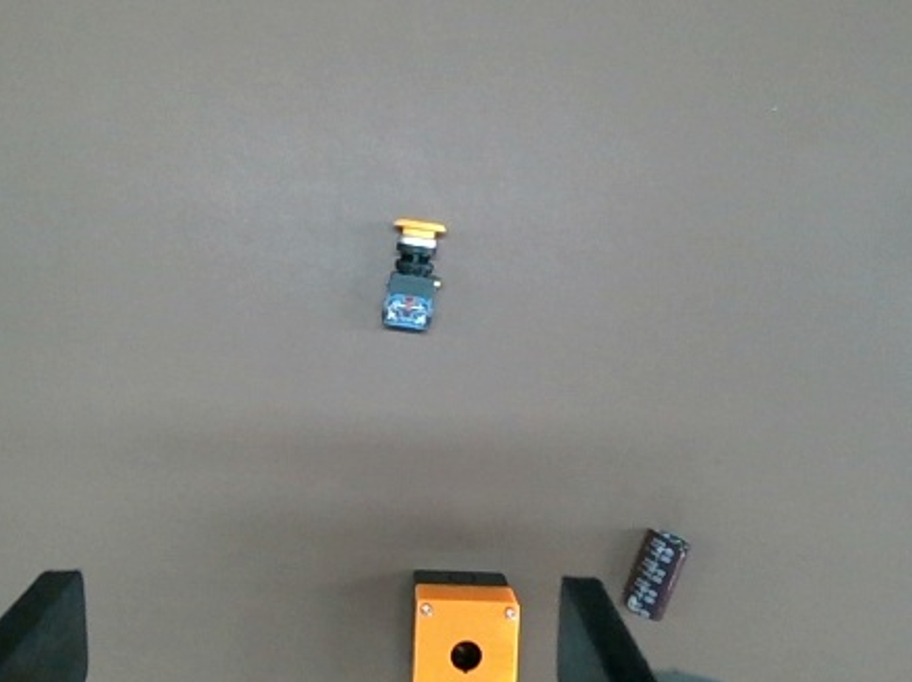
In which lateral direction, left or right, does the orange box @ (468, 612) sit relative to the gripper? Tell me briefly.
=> The orange box @ (468, 612) is positioned to the gripper's right.
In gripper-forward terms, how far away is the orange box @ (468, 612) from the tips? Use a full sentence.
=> Depth-wise, along the approach, the orange box @ (468, 612) lies in front of the fingers by 37.7cm.
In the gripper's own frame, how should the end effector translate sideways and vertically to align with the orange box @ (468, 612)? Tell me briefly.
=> Move 7.4cm to the right and 20.1cm down.
